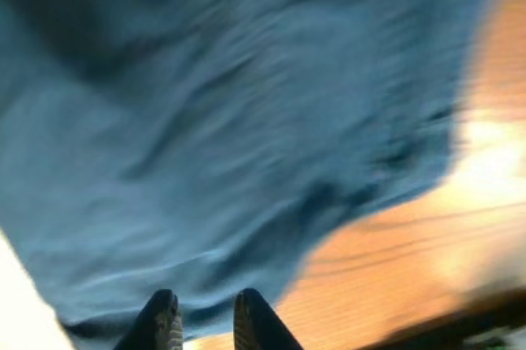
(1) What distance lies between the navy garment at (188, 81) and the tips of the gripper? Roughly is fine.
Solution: 0.12 metres.
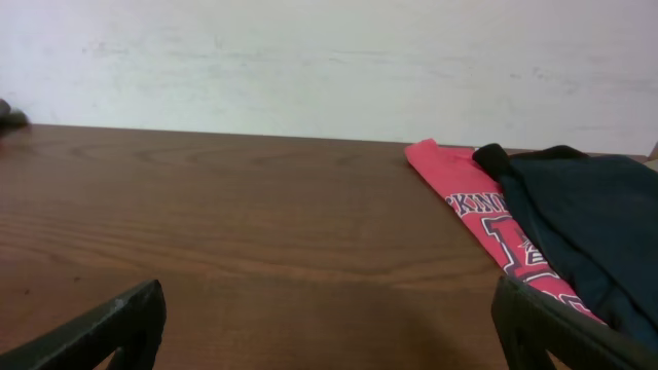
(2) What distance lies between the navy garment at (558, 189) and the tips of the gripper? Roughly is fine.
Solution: 0.45 metres.
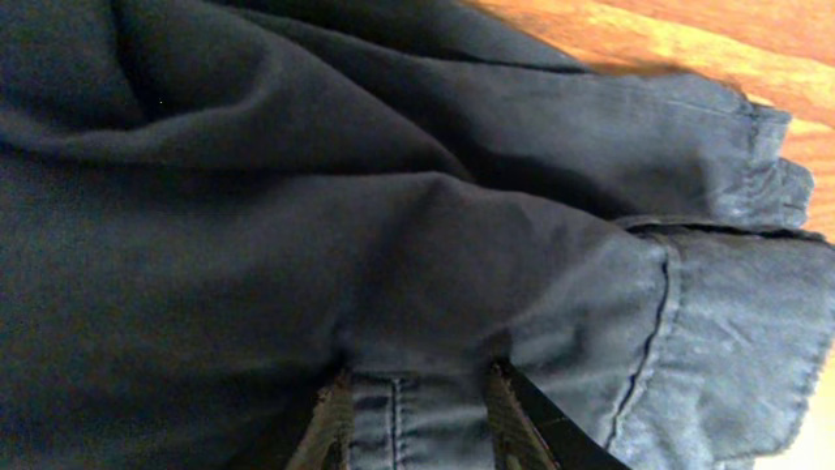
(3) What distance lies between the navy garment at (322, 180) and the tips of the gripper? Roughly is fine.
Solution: 0.05 metres.
